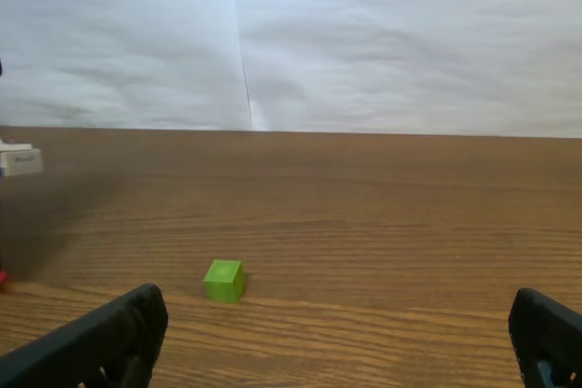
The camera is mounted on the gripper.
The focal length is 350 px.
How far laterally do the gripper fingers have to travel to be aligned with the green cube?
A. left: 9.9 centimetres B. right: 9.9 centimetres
A. left: 9.9 centimetres

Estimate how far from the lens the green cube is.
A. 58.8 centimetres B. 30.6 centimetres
B. 30.6 centimetres

